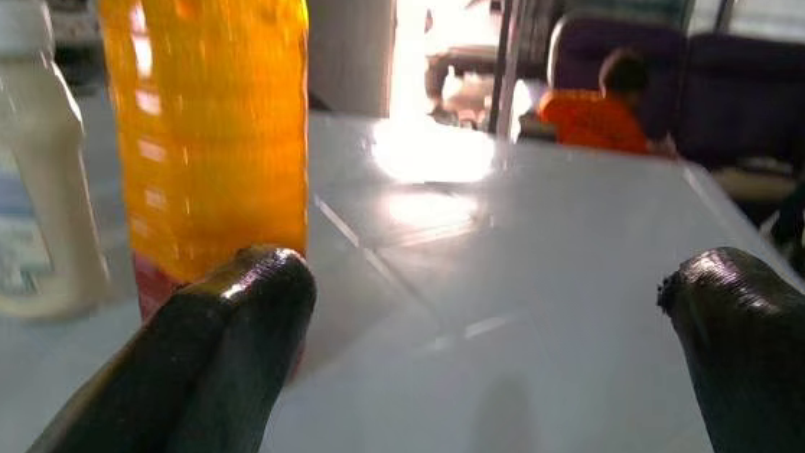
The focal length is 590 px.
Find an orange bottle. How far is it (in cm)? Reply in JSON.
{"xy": [202, 10], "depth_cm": 17.3}
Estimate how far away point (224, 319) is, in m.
0.069
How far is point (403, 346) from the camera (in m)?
0.277
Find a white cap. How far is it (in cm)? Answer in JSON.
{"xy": [10, 23], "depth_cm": 23.3}
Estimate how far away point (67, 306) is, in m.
0.270
